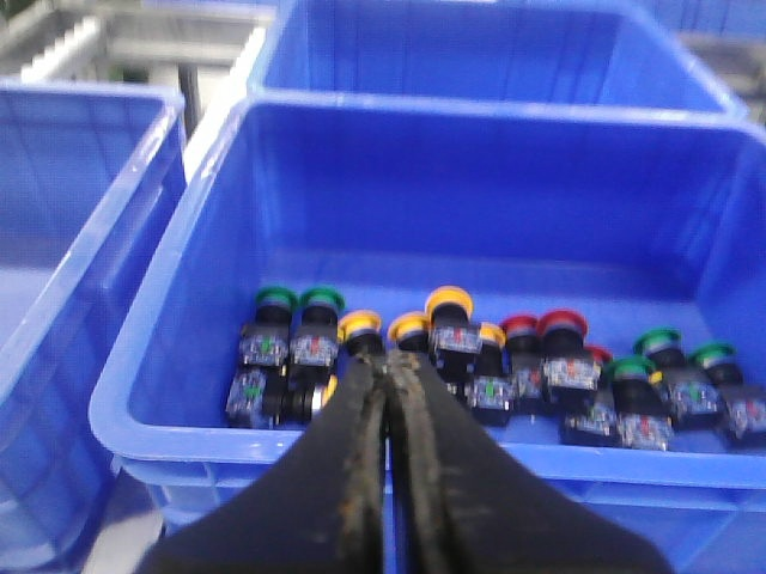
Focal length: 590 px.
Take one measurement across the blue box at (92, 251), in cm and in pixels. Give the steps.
True size ≈ 32.9 cm
Opposite edges: (92, 86), (92, 537)
Apparent size = 537 - 86 = 451 px
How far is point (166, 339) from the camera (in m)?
0.30
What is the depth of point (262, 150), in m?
0.49
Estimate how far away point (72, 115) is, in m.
0.48
